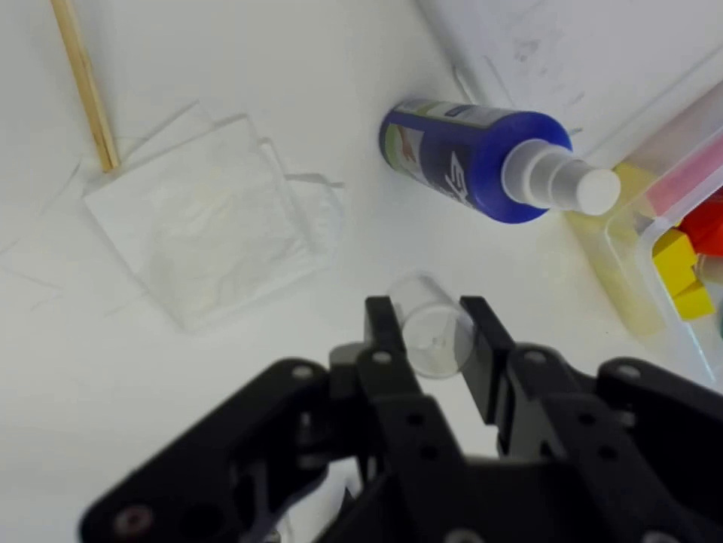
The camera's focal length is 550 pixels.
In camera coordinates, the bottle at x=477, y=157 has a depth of 0.25 metres.
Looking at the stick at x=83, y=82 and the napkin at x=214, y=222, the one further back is the napkin.
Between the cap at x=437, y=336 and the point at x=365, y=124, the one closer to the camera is the cap at x=437, y=336.
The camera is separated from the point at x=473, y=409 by 0.48 metres.
